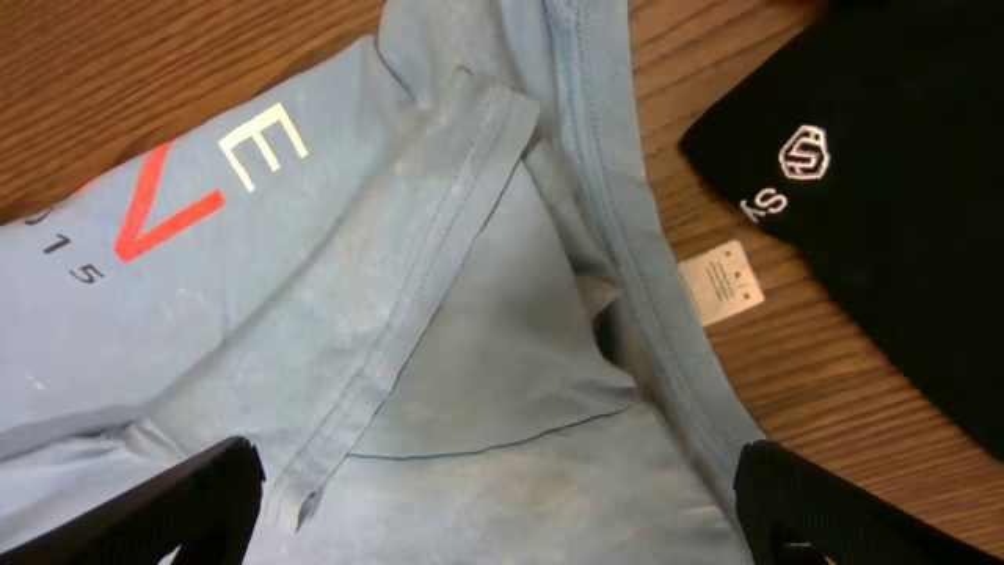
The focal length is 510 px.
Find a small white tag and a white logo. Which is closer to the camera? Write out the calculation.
Small white tag: pixel (719, 280), depth ≈ 19.2 cm
White logo: pixel (803, 157), depth ≈ 16.5 cm
Comparison: 16.5 < 19.2
Answer: white logo
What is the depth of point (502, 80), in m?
0.192
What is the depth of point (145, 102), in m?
0.215
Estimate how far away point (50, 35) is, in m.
0.216
